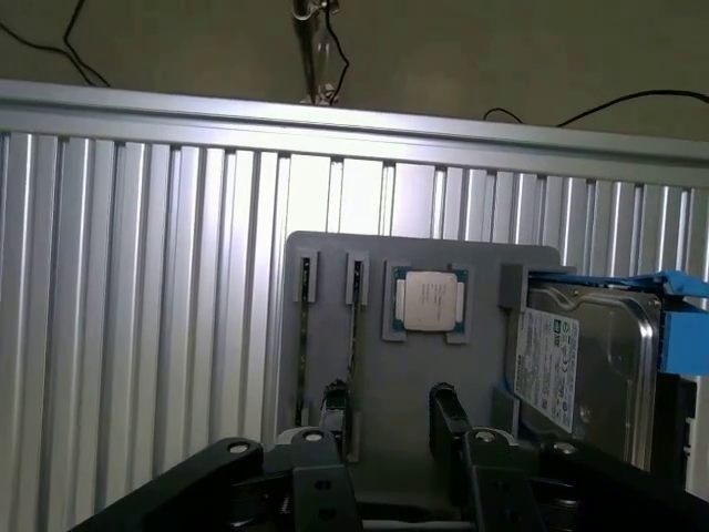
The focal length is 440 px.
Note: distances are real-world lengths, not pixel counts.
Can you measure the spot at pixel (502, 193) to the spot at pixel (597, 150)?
~3.3 in

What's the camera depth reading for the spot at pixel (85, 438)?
~12.3 in

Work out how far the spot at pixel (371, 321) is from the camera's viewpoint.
~12.7 in

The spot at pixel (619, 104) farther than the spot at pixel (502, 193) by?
~33.0 in

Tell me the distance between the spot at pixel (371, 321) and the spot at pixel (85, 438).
~8.8 in

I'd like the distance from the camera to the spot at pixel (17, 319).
~12.2 in

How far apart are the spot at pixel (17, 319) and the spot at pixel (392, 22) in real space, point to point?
~44.2 in

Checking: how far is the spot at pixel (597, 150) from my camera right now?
~13.3 in

